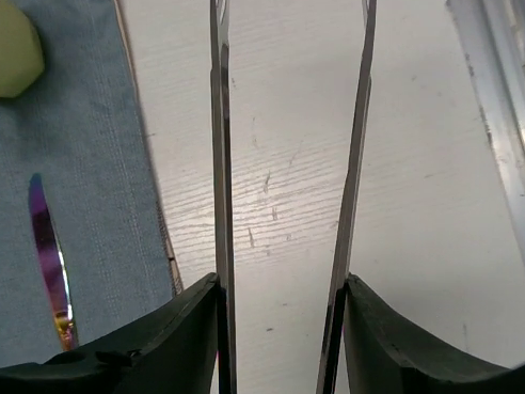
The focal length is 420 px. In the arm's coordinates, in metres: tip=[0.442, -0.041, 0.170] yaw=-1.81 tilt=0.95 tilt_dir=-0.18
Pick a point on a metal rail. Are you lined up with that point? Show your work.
Metal rail: pixel (513, 189)
Going straight down, the gripper lands at: (308, 273)
Gap right in the picture ≈ 0.146 m
Gap up in the picture ≈ 0.060 m
Picture right, in the arm's axes = (cos(yaw), sin(yaw)) = (cos(-1.81), sin(-1.81)) = (-0.237, -0.972)
Picture up, in the arm's axes = (-sin(yaw), cos(yaw)) = (0.972, -0.237)
Move = gap right · picture right + gap up · picture up = 0.146 · (-0.237, -0.972) + 0.060 · (0.972, -0.237) = (0.024, -0.156) m
Target = tip + move = (0.442, -0.041) + (0.024, -0.156) = (0.466, -0.197) m
Distance to move = √(0.024² + (-0.156)²) = 0.158 m
Lined up (within 0.02 m)? 0.158 ≥ 0.02, so no
